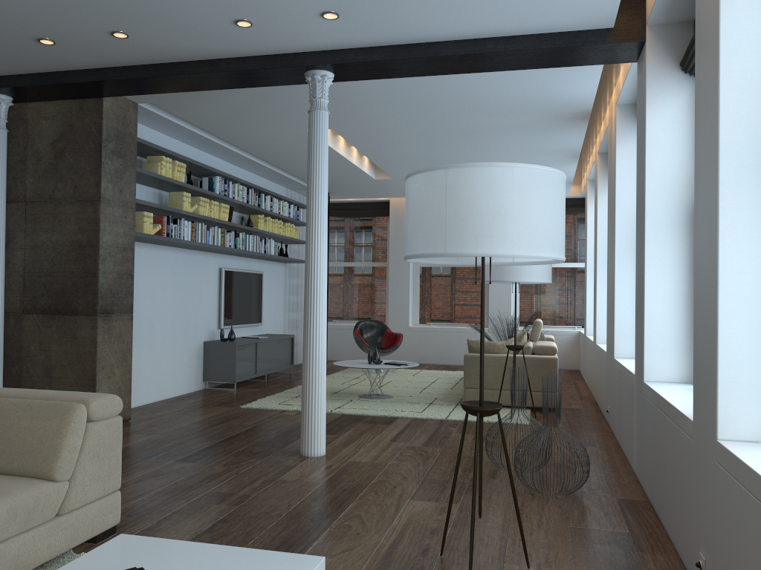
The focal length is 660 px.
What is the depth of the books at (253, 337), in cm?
927.6
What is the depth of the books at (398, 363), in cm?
775.0
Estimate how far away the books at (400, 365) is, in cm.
773.3
